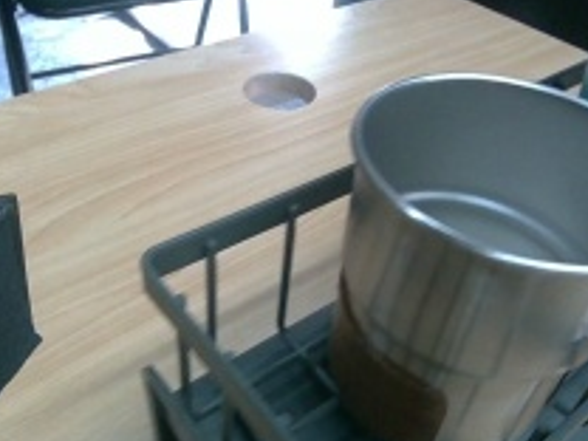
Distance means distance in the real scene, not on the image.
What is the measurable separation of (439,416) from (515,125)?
85mm

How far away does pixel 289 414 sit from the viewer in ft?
0.649

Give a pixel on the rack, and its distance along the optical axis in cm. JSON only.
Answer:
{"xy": [227, 431], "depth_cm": 15.2}

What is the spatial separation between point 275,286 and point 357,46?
0.261 m

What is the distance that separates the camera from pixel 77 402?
0.759ft

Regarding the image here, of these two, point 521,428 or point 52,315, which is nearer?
point 521,428

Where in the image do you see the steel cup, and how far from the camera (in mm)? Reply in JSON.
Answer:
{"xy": [493, 261], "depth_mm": 121}

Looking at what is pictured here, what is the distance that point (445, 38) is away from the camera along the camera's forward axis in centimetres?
49.9

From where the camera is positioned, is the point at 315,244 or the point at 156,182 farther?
the point at 156,182

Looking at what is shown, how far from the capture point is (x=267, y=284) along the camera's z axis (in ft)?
0.935

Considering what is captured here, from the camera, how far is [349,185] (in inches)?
7.28

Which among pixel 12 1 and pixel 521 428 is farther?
pixel 12 1

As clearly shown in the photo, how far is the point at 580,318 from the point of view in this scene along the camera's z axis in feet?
0.433

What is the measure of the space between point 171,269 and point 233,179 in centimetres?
19.1

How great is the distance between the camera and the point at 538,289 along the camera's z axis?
123 millimetres

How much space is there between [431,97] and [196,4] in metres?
1.872

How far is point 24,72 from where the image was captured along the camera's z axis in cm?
100.6

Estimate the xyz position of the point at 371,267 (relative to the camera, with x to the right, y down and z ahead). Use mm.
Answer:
(18, 11, 146)

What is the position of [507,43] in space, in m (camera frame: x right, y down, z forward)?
(0.171, -0.142, 0.498)
